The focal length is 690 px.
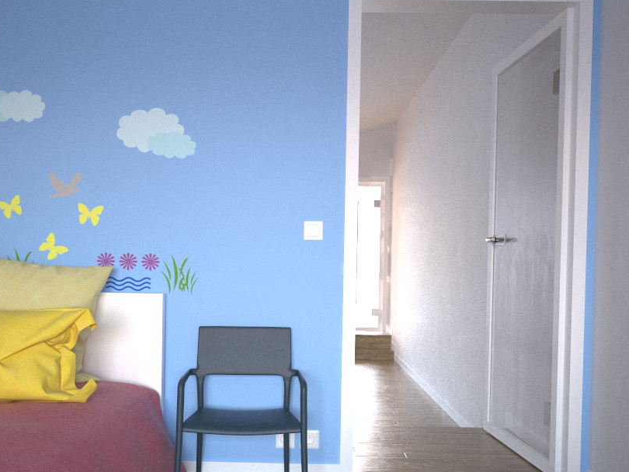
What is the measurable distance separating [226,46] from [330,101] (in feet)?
1.66

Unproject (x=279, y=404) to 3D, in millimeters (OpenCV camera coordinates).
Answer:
(-153, 732, 2937)

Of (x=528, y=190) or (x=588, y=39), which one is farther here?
(x=528, y=190)

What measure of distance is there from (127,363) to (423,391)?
4318mm

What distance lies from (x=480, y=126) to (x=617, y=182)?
2219 millimetres

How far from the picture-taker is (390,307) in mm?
9323

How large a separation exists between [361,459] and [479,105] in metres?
2.80

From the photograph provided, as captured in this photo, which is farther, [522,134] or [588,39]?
[522,134]

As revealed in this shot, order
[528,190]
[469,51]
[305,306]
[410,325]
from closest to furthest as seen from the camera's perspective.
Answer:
1. [305,306]
2. [528,190]
3. [469,51]
4. [410,325]

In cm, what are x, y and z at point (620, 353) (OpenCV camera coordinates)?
(120, 46, 271)

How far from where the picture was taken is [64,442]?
187 centimetres

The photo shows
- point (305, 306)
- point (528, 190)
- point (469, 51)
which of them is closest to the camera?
point (305, 306)

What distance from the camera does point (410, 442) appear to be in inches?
142

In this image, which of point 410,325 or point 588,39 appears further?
point 410,325

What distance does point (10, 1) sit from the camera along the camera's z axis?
9.77ft

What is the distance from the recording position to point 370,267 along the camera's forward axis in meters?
9.54

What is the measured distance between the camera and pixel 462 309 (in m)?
5.30

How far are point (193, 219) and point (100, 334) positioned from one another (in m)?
0.63

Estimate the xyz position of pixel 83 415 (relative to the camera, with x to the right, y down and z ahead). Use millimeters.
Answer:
(-743, 578, 2155)

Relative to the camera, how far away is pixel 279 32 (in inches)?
118

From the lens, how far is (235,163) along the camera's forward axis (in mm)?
2974

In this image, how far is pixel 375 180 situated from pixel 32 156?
6.90 m

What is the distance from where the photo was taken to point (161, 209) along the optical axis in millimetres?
2958
